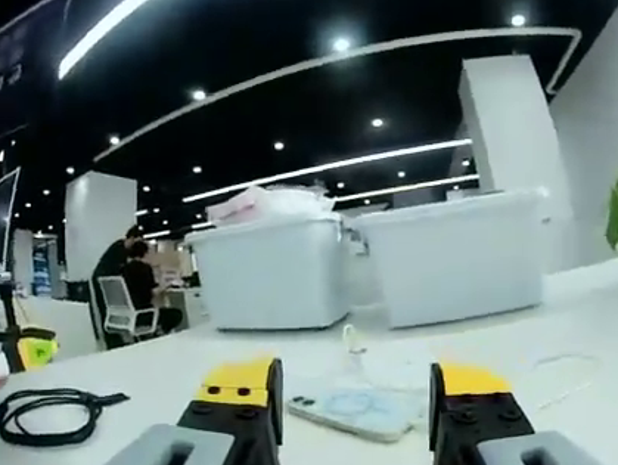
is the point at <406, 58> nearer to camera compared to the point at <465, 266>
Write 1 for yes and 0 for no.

0

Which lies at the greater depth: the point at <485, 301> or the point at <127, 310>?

the point at <127, 310>

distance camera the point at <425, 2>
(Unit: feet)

6.6ft

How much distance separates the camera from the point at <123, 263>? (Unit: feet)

9.9ft

